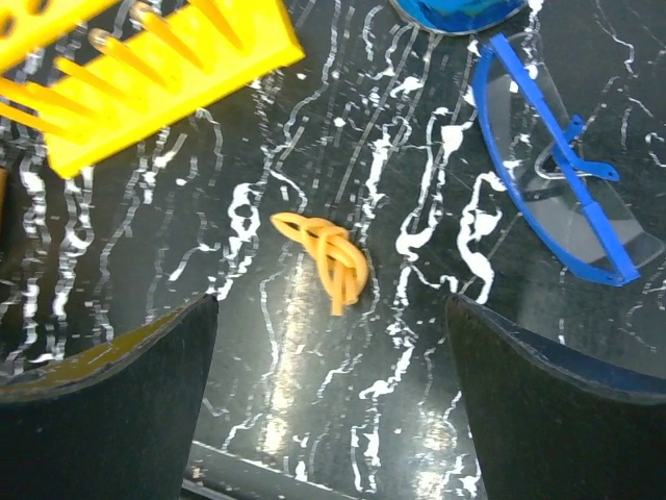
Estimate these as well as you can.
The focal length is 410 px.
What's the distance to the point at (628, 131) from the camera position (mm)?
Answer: 247 mm
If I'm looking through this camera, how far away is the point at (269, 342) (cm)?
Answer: 30.0 cm
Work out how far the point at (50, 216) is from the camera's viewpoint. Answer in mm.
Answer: 361 mm
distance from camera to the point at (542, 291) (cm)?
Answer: 25.4 cm
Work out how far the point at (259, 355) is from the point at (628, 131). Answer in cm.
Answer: 28.4 cm
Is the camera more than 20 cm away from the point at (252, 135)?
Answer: Yes
